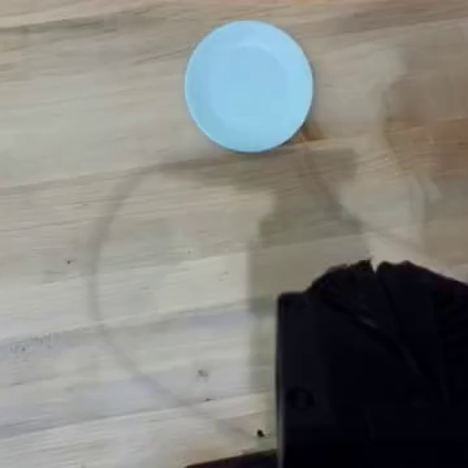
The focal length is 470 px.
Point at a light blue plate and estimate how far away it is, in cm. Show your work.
Position in the image: (248, 85)
Edges: (185, 86), (312, 86)
Size in pixels = 312 − 185 = 127 px
Actual size ≈ 11.4 cm
Distance = focal length × actual size / size in pixels = 470 × 11.4 / 127 = 42.2 cm
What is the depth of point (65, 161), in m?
0.429
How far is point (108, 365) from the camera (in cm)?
44.7
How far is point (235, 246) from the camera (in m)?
0.443
